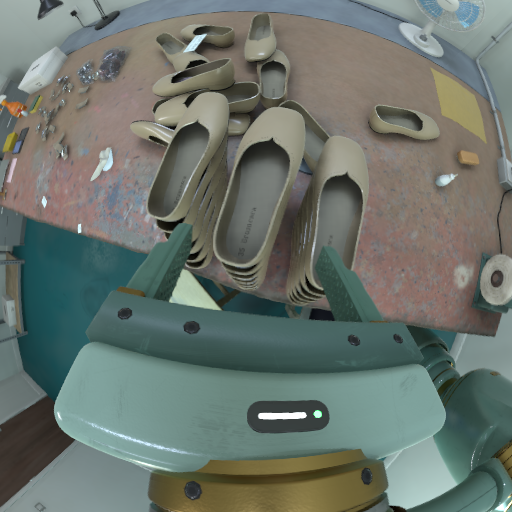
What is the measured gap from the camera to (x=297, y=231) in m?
0.398

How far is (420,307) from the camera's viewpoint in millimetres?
437

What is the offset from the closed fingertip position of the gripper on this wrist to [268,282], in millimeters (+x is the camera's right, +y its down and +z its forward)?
(26, 63, 315)

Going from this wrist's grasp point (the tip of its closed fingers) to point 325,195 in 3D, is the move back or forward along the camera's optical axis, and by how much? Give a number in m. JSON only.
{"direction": "forward", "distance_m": 0.134}

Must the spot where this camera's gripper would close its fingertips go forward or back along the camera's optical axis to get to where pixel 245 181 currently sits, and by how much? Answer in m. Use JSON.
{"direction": "forward", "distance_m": 0.105}

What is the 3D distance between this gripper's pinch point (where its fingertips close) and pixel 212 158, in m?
0.217

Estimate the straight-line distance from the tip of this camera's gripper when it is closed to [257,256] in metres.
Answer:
0.054

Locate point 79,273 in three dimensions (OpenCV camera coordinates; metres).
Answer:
(-1.387, 0.137, 1.342)

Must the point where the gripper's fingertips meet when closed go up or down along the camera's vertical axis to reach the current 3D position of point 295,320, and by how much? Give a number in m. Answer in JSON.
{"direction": "down", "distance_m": 0.027}

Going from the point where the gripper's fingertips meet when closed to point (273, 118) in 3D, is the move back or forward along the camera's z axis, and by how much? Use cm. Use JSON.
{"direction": "forward", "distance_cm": 8.4}

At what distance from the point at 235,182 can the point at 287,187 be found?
64 mm

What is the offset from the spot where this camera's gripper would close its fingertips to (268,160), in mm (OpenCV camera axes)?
(15, -114, 107)

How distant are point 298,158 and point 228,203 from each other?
0.318ft

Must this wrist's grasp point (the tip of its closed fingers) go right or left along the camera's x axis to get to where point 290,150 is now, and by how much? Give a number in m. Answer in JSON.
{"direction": "right", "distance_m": 0.039}

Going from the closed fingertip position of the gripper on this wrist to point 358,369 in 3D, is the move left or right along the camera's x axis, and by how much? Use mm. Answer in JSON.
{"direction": "right", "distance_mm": 29}

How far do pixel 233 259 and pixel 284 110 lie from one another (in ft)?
0.664

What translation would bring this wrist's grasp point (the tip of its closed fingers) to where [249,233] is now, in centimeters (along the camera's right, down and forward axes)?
(-0.8, -1.9, 9.7)

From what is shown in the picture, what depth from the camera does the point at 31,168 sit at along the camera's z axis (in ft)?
1.765

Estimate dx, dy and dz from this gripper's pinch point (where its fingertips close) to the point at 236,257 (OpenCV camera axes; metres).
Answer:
(-0.023, 0.008, 0.096)

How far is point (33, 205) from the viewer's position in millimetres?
536
